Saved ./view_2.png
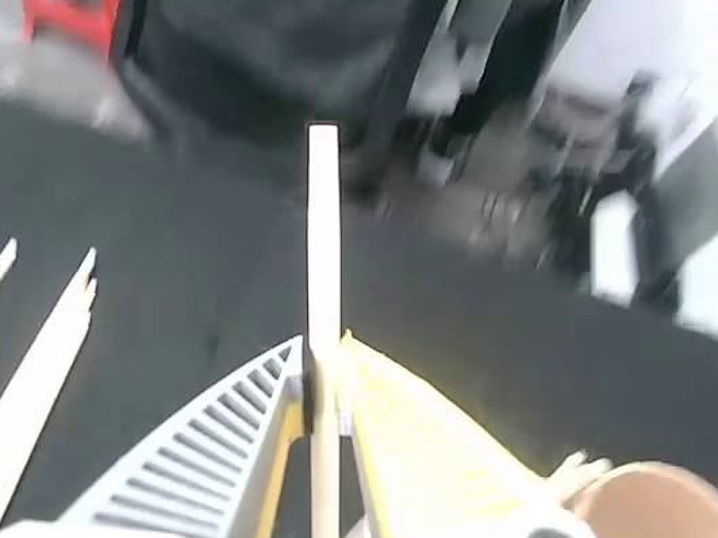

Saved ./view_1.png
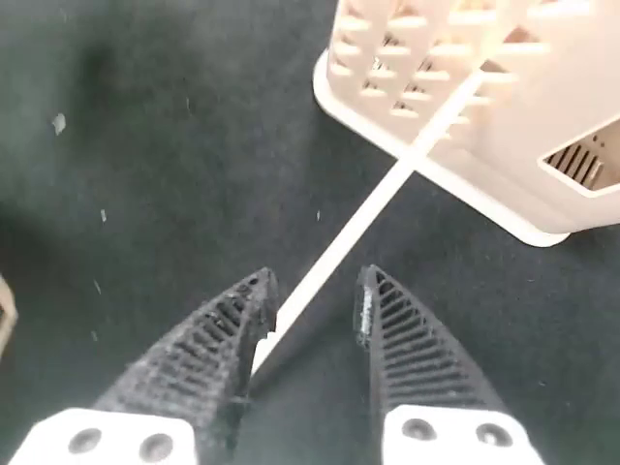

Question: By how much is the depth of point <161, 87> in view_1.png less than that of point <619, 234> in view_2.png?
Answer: 124.6 cm

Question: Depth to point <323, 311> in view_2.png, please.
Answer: 13.1 cm

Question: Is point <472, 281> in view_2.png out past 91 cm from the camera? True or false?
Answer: false

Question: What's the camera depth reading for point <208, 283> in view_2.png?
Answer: 45.8 cm

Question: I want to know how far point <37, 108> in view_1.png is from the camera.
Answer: 19.0 cm

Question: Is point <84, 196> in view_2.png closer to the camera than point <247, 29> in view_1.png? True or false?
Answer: false

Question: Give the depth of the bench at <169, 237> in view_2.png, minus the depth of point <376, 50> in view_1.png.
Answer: 31.8 cm

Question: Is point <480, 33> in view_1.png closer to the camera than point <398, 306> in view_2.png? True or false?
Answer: true

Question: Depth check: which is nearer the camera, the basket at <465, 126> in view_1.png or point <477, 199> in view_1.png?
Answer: the basket at <465, 126> in view_1.png

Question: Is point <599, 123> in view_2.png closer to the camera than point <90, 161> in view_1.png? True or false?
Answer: false

